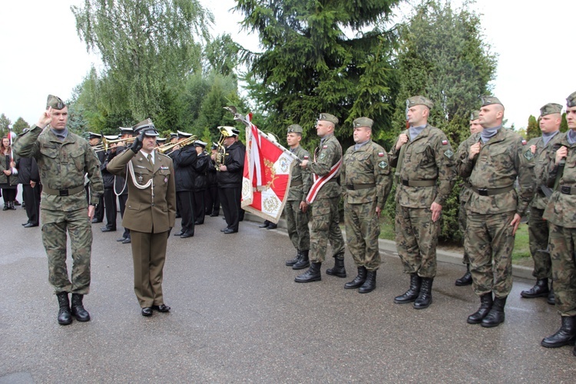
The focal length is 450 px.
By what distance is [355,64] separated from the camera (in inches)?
396

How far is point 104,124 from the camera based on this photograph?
28.8 m

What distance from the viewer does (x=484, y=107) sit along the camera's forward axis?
4.29 m

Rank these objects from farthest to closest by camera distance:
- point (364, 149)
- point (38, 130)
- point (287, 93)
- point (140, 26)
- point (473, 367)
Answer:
point (140, 26)
point (287, 93)
point (364, 149)
point (38, 130)
point (473, 367)

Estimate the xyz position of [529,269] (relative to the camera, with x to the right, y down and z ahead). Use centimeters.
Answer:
(305, 97, 570)

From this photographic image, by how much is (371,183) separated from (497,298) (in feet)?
5.96

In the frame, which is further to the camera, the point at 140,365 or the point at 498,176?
the point at 498,176

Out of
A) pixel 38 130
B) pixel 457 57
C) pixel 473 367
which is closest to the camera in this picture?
pixel 473 367

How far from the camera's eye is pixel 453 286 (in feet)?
17.9

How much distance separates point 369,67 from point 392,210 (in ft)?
11.7

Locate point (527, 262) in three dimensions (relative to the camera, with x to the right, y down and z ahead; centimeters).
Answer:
(321, 94, 606)

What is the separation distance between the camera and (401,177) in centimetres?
490

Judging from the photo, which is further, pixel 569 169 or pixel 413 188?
pixel 413 188

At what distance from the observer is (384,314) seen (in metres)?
4.56

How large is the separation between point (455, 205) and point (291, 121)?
4663 mm

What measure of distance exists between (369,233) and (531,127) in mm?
17507

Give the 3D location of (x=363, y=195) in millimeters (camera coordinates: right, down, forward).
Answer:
(888, 41, 5297)

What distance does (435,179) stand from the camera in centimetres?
475

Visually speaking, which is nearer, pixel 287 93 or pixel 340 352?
pixel 340 352

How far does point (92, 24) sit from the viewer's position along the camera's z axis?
920 inches

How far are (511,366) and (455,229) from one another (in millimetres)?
3662

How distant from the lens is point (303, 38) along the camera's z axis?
9547 millimetres

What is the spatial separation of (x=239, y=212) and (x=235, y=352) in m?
6.71
